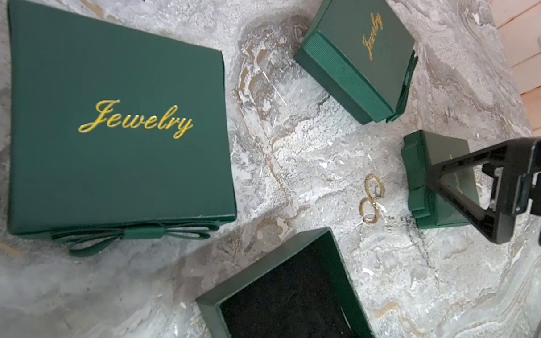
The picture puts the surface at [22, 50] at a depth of one hundred twenty-one millimetres.
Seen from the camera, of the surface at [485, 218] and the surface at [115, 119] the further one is the surface at [485, 218].
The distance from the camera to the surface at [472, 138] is three hundred sixty-one millimetres.
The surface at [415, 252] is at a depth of two hundred fifty-nine millimetres.
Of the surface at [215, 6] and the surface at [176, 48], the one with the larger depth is the surface at [215, 6].
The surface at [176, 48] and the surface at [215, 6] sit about seventy-eight millimetres from each other.
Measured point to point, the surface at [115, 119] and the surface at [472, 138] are three hundred ninety millimetres apart.
